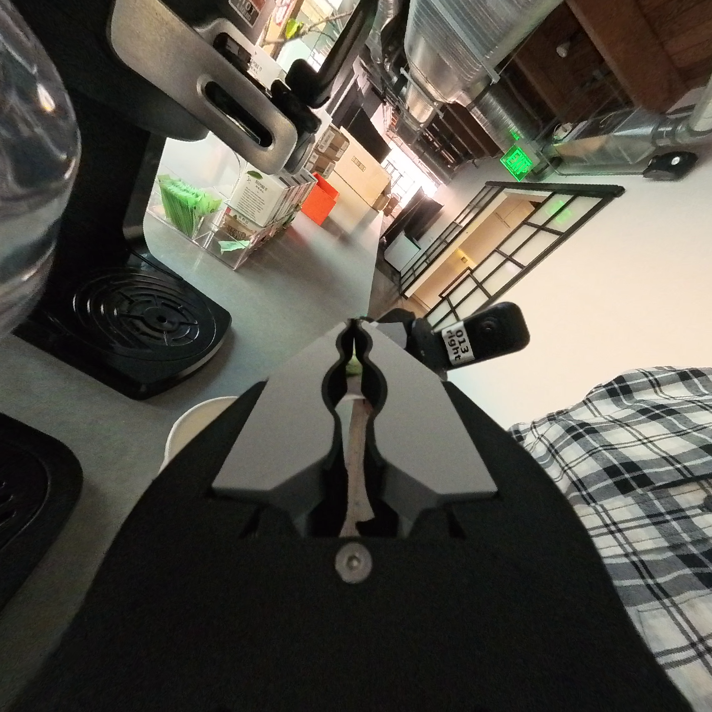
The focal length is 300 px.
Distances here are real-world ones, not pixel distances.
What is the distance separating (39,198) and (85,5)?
4.90 inches

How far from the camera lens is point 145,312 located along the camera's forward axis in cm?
32.1

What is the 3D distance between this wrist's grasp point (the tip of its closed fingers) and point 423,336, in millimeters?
157

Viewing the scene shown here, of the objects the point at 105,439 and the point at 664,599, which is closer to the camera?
the point at 664,599

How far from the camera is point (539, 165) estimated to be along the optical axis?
378.7cm

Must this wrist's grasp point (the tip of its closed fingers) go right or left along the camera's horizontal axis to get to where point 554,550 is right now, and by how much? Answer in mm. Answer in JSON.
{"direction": "right", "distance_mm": 36}

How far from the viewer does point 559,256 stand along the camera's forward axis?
2663 millimetres

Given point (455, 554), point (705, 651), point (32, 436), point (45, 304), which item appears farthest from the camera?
point (45, 304)

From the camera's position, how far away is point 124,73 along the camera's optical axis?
0.178 m

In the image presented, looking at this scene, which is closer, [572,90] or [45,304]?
[45,304]

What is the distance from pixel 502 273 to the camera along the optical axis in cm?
323.2

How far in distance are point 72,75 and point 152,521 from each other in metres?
0.251

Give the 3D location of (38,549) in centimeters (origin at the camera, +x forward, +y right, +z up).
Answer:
(16.6, -17.7, -10.7)

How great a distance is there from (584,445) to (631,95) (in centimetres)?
408.1

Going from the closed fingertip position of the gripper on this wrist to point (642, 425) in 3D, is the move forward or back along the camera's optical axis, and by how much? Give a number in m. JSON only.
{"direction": "forward", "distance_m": 0.128}

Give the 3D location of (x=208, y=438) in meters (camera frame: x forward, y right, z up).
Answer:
(0.076, -0.038, -0.021)

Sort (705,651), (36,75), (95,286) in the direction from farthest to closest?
1. (95,286)
2. (705,651)
3. (36,75)

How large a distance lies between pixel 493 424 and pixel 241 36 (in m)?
0.292

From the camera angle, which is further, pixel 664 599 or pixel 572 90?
pixel 572 90

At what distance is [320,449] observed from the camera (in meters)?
0.073

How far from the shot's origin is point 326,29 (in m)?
4.210

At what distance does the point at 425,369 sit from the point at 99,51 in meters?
0.249

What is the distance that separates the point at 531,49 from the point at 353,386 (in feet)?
16.703

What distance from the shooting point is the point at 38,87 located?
111 millimetres

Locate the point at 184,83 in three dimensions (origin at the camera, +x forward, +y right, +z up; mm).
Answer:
(183, -105, 167)

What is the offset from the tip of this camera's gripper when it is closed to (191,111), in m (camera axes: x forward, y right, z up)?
(0.040, -0.106, 0.142)

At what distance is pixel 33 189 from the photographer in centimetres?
11.1
